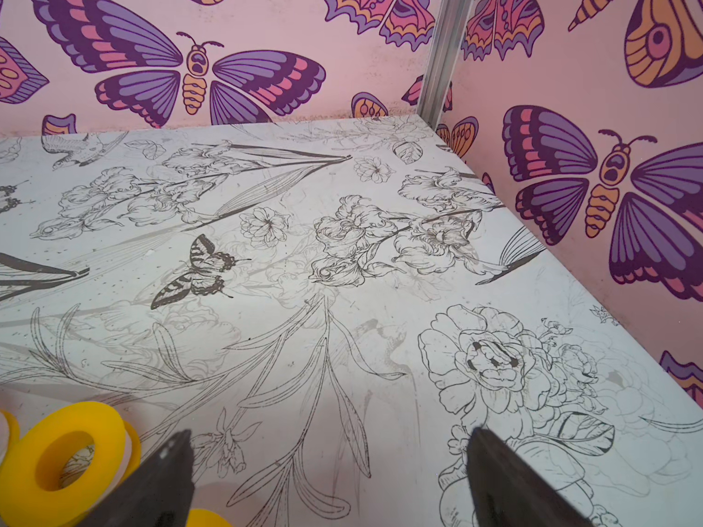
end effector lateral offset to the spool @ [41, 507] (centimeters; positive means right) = -14
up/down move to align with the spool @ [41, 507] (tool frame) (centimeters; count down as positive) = 8
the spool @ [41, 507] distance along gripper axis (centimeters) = 3
